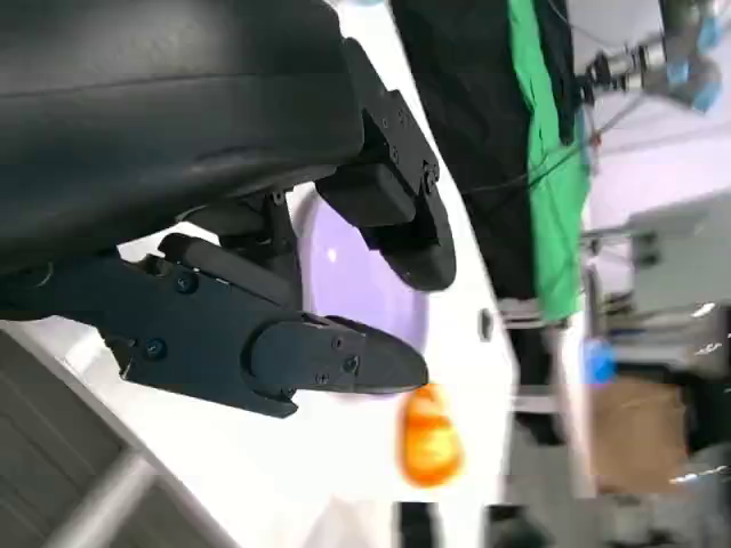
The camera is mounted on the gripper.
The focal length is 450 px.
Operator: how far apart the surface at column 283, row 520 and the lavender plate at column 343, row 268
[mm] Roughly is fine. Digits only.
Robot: 190
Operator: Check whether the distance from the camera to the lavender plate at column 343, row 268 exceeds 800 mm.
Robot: No.
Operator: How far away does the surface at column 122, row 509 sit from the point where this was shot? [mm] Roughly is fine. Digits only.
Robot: 881
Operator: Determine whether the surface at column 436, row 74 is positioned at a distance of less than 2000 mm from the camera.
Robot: Yes.
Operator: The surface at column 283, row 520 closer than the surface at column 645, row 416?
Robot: Yes.
